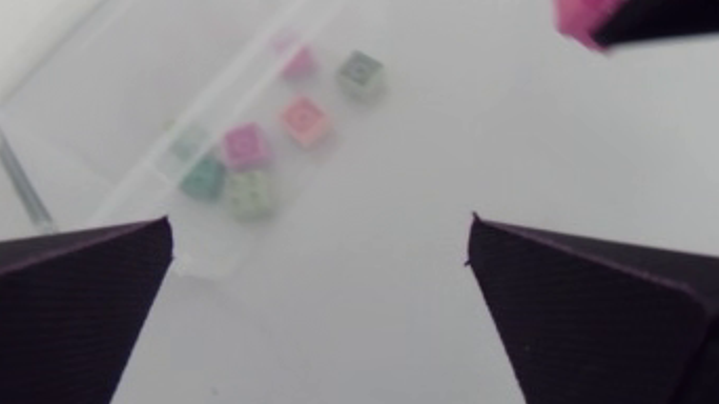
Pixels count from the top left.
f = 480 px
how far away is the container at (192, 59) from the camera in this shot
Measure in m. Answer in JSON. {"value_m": 0.458}
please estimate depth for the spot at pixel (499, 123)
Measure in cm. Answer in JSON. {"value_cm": 37.6}
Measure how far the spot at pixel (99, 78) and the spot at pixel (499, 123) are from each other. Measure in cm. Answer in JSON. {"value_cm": 43.0}
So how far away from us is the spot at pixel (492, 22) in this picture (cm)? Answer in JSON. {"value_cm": 41.3}
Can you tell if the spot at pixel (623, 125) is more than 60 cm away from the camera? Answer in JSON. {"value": false}
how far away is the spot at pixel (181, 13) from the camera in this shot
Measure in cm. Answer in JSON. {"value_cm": 48.8}
